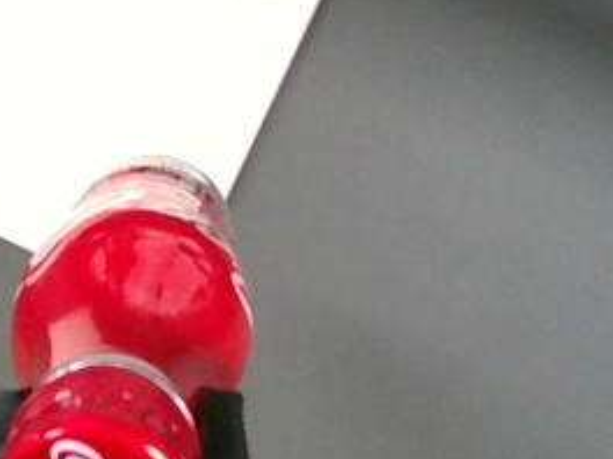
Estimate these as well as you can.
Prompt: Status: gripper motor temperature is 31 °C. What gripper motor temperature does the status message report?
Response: The reported gripper motor temperature is 31 °C.

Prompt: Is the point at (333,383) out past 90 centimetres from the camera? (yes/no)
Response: No

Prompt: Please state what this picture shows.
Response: The picture shows a red bottle with a red cap, seen from its cap end, against a grey surface with a white area in the upper left.

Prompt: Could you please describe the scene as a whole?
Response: A glossy red bottle occupies the lower left of the view, with its cap nearest the camera and dark gripper parts visible on either side of the cap. Behind it is a plain grey surface, and a bright white area with straight edges fills the upper left corner.

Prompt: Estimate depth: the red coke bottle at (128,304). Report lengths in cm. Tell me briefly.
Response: Depth: 15.2 centimetres.

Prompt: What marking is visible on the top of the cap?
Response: A white, curving marking is visible on the top of the cap.

